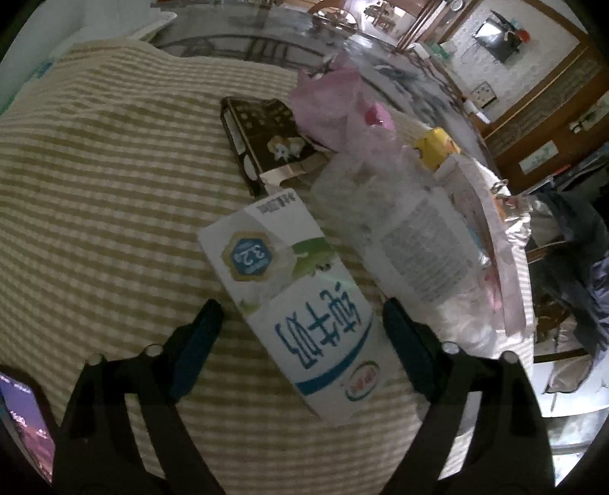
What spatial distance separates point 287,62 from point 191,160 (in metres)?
0.184

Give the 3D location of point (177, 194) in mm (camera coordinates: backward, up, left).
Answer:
(-130, 28, 79)

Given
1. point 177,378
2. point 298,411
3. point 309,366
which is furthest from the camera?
point 298,411

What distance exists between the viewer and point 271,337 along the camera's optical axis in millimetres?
87

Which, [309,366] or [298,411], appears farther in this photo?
[298,411]

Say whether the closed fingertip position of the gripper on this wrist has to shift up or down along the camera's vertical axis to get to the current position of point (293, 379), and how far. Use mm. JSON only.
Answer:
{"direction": "down", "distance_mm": 23}

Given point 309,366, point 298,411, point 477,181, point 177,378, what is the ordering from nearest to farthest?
1. point 177,378
2. point 309,366
3. point 298,411
4. point 477,181

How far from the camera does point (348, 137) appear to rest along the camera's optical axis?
133mm

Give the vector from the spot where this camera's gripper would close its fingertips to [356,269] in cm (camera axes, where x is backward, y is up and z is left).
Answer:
(-2.0, 1.5, -3.5)

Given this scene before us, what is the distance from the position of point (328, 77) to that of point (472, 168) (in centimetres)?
14.0

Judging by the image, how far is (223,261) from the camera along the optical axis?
91mm

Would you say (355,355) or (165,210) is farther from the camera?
(165,210)

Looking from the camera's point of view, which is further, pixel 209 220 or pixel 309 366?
pixel 209 220

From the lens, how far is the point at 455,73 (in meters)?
2.015

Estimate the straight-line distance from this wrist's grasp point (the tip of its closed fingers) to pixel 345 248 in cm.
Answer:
4.6

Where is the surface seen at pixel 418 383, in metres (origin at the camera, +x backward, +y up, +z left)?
(-0.069, -0.055, -0.044)

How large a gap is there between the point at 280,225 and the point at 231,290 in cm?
3.5

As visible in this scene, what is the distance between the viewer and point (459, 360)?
62 mm

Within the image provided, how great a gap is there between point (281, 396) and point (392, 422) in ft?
0.290

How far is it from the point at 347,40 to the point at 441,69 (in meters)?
2.917

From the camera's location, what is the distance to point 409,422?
0.124 meters

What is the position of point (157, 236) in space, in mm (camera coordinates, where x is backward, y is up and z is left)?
(-118, 1, 85)

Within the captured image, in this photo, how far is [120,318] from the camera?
0.314 feet

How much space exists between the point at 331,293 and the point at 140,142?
0.165 m

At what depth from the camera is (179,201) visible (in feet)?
0.424

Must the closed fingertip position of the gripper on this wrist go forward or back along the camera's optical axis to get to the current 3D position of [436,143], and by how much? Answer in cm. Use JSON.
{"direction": "forward", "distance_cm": 5.6}

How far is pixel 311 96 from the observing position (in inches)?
4.29
